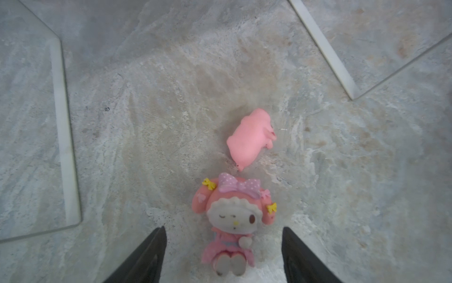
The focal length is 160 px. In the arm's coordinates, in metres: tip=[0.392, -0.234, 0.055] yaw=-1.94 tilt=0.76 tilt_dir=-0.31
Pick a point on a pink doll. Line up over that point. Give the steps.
Pink doll: pixel (232, 218)
Spot straight below the gripper: (223, 231)
Error right in the picture ~ 0.006 m
Error up in the picture ~ 0.008 m
Picture right, in the arm's axes = (cos(yaw), sin(yaw)) = (cos(-1.94), sin(-1.94)) = (-0.361, -0.933)
Picture up, in the arm's axes = (-sin(yaw), cos(yaw)) = (0.933, -0.361)
Move = error right * picture right + error up * picture up = 0.006 * (-0.361, -0.933) + 0.008 * (0.933, -0.361) = (0.005, -0.008) m
Target = tip + move = (0.392, -0.234) + (0.005, -0.008) = (0.397, -0.242) m
Distance to move = sqrt(0.005**2 + (-0.008)**2) = 0.009 m
Lined up already (within 0.02 m)? 0.009 < 0.02, so yes
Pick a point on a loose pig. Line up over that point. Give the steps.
Loose pig: pixel (252, 137)
Spot straight below the gripper: (223, 231)
Error right in the picture ~ 0.022 m
Error up in the picture ~ 0.061 m
Picture right, in the arm's axes = (cos(yaw), sin(yaw)) = (cos(-1.94), sin(-1.94)) = (-0.361, -0.933)
Picture up, in the arm's axes = (-sin(yaw), cos(yaw)) = (0.933, -0.361)
Move = error right * picture right + error up * picture up = 0.022 * (-0.361, -0.933) + 0.061 * (0.933, -0.361) = (0.049, -0.043) m
Target = tip + move = (0.392, -0.234) + (0.049, -0.043) = (0.441, -0.277) m
Distance to move = sqrt(0.049**2 + (-0.043)**2) = 0.065 m
Lined up already (within 0.02 m)? 0.065 >= 0.02, so no
